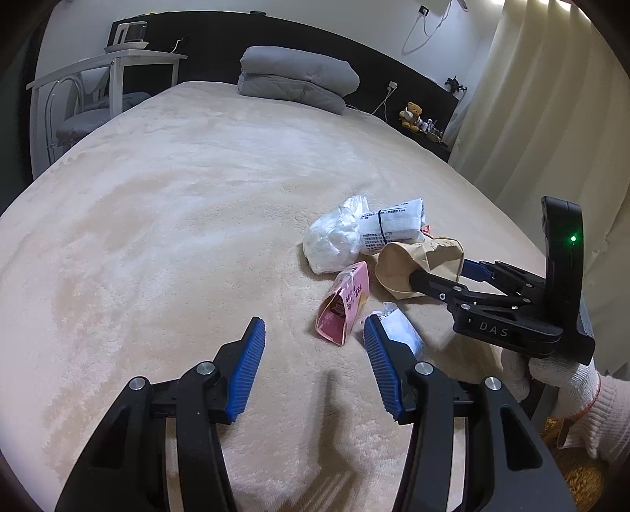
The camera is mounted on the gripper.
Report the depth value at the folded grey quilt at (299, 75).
103.2 centimeters

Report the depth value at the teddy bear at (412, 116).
169.8 centimeters

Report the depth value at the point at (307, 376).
14.0 centimeters

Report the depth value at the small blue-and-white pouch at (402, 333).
16.4 centimeters

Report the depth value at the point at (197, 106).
59.8 centimeters

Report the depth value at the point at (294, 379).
13.6 centimeters

